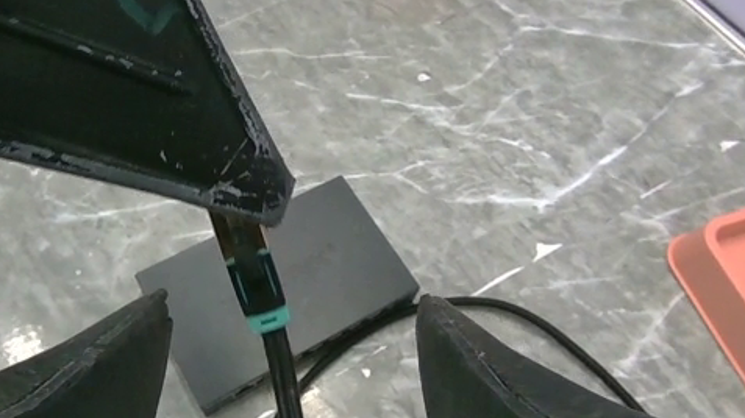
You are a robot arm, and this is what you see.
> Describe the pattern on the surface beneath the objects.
Grey marble with white veins
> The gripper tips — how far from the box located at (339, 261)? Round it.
Roughly 0.26 m.
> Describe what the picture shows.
A gripper is over a cable with a teal band near its end, with a flat dark rectangular box behind it and part of an orange object at the right on a grey surface.
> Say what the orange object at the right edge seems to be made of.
Plastic
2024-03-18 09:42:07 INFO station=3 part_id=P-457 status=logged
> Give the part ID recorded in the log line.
P-457
